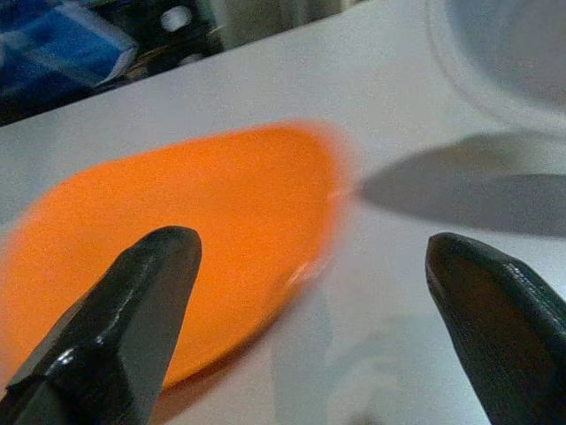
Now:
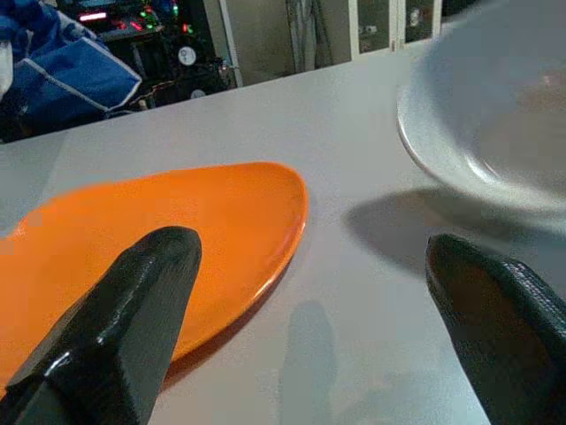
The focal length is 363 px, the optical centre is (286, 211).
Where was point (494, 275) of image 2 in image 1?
on the gripper
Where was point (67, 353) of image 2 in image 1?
on the gripper
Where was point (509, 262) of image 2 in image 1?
on the gripper
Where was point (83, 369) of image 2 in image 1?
on the gripper
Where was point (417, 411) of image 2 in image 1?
out of view
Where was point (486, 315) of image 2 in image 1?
on the gripper
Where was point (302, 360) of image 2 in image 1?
hidden
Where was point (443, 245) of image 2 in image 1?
on the gripper
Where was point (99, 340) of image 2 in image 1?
on the gripper
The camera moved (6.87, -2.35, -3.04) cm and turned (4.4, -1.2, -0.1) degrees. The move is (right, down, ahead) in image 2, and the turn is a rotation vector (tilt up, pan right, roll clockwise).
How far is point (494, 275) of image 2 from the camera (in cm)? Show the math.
Match in image 1: it moves with the camera, so can't triangulate
Depth: about 7.3 cm
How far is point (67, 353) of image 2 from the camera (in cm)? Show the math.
Match in image 1: it moves with the camera, so can't triangulate
Depth: about 5.6 cm
